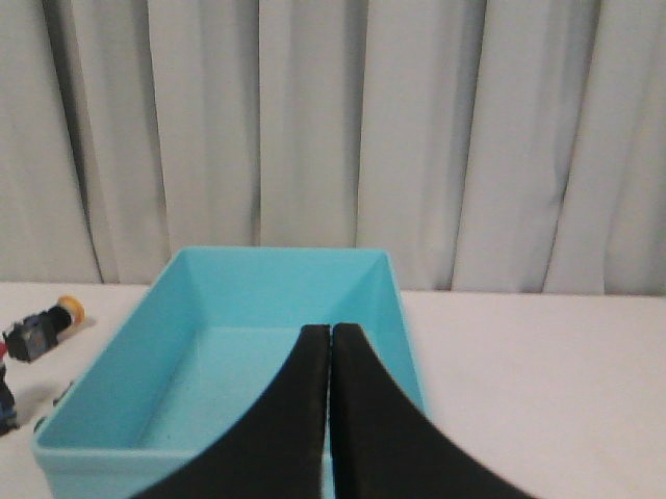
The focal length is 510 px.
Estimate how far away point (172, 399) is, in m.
0.481
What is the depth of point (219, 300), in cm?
58.9
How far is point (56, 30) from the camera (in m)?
0.596
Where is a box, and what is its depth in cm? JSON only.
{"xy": [211, 333], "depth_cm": 59.2}
